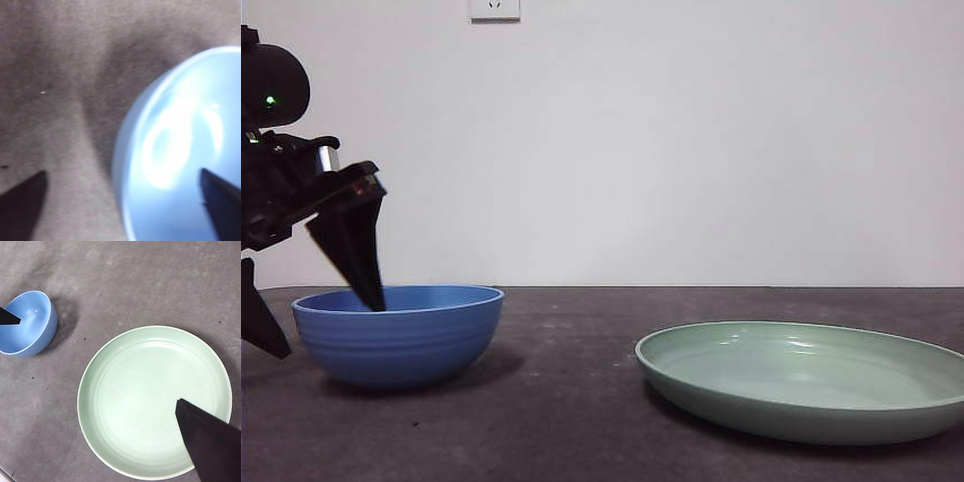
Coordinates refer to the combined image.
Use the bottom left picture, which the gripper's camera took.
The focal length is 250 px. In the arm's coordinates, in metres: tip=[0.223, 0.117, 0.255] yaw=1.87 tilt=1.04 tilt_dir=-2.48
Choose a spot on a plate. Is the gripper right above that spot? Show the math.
Plate: pixel (155, 398)
Where the gripper would land: (183, 465)
Offset right in the image: about -0.023 m
Offset up in the image: about 0.085 m
Image right, in the arm's axes = (cos(yaw), sin(yaw)) = (cos(1.87), sin(1.87)) = (-0.295, 0.956)
Image up, in the arm's axes = (-sin(yaw), cos(yaw)) = (-0.956, -0.295)
Move = offset right * image right + offset up * image up = -0.023 * (-0.295, 0.956) + 0.085 * (-0.956, -0.295) = (-0.074, -0.047) m
New position = tip + move = (0.223, 0.117) + (-0.074, -0.047) = (0.149, 0.070) m
Distance to move = sqrt((-0.074)^2 + (-0.047)^2) = 0.088 m
Lined up (within 0.02 m)? 0.088 >= 0.02, so no
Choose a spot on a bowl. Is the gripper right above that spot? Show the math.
Bowl: pixel (34, 322)
Where the gripper would land: (183, 465)
Offset right in the image: about -0.239 m
Offset up in the image: about 0.279 m
Image right, in the arm's axes = (cos(yaw), sin(yaw)) = (cos(1.87), sin(1.87)) = (-0.295, 0.956)
Image up, in the arm's axes = (-sin(yaw), cos(yaw)) = (-0.956, -0.295)
Move = offset right * image right + offset up * image up = -0.239 * (-0.295, 0.956) + 0.279 * (-0.956, -0.295) = (-0.196, -0.311) m
New position = tip + move = (0.223, 0.117) + (-0.196, -0.311) = (0.027, -0.194) m
Distance to move = sqrt((-0.196)^2 + (-0.311)^2) = 0.368 m
Lined up (within 0.02 m)? 0.368 >= 0.02, so no
